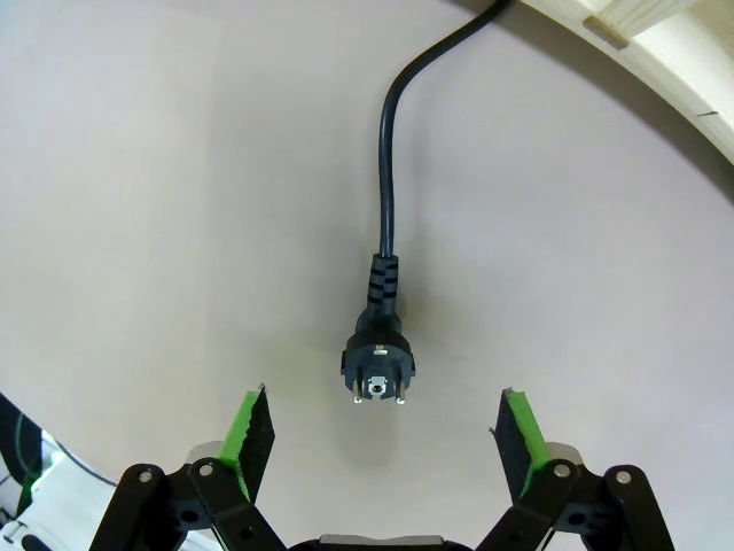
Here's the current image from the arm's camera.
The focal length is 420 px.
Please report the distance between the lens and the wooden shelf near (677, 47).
Depth: 12.0cm.
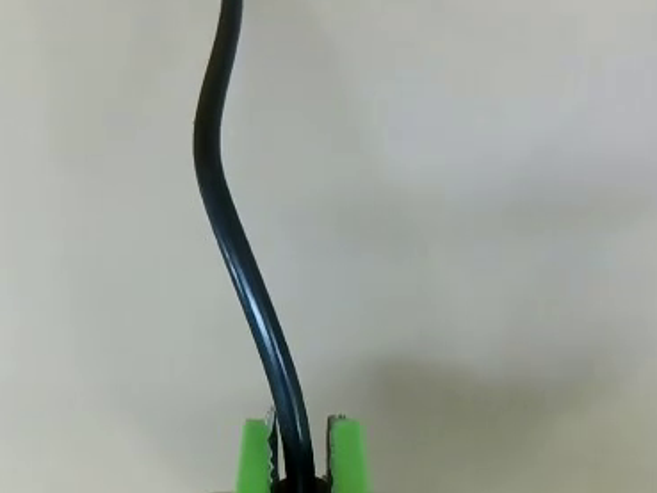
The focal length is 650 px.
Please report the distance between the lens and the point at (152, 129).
Depth: 24.6cm.
